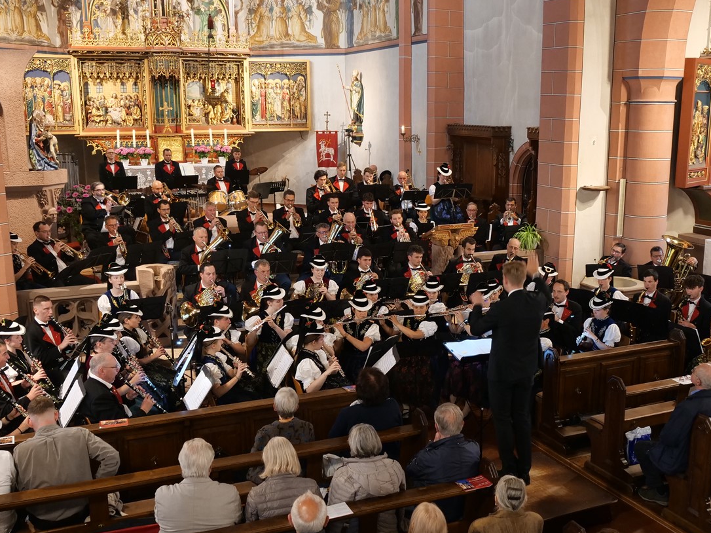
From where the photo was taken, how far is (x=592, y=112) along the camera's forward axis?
40.3ft

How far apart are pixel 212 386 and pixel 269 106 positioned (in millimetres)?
17320

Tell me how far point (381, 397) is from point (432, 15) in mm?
12968

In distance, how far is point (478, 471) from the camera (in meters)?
5.43

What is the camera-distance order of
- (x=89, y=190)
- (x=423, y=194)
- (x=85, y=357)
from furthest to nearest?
(x=89, y=190), (x=423, y=194), (x=85, y=357)

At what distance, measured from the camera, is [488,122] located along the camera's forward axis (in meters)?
16.6

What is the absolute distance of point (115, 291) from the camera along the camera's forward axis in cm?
906

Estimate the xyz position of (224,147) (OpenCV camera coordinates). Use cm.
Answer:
(-334, -304, 2171)

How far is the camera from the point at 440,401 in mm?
8247

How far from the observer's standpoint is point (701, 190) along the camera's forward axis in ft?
40.4

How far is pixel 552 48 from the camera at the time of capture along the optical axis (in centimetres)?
1240

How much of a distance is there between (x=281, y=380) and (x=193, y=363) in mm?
796

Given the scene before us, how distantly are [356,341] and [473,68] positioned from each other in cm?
1051

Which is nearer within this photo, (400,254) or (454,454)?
(454,454)

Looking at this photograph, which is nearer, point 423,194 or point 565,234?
point 565,234

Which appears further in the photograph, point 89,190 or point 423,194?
point 89,190

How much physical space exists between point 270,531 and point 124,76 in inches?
739

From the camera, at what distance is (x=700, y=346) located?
8350 millimetres

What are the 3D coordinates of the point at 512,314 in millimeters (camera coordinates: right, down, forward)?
(1138, 349, 5931)

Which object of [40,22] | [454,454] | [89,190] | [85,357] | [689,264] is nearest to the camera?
[454,454]

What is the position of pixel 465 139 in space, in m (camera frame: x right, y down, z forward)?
(2.31, -2.64, 17.36)

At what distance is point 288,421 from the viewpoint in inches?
230

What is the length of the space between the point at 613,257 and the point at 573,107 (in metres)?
2.37
